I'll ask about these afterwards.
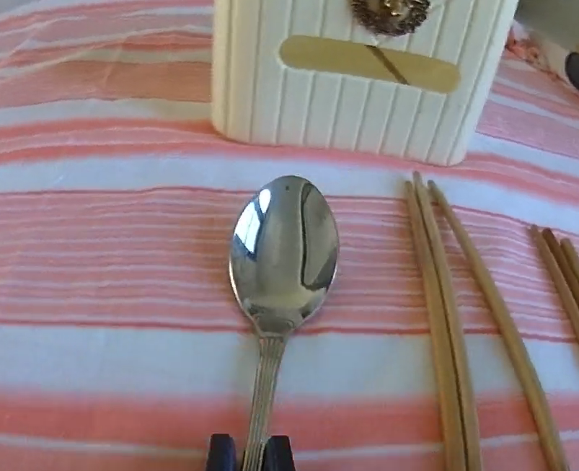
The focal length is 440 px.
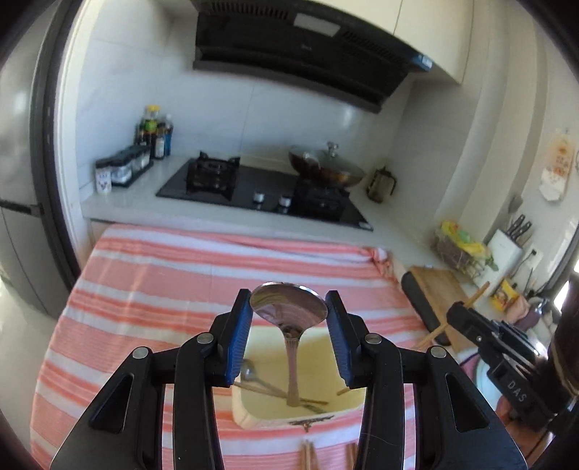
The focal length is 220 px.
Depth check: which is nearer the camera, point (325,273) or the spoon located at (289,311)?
the spoon located at (289,311)
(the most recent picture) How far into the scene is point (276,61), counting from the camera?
69.0cm
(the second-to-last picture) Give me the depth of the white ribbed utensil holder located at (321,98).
22.9cm
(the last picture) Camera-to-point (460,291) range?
56.0cm
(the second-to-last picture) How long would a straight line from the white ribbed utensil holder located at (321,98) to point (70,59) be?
24.4cm
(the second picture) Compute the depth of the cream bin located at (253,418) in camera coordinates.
17.7cm
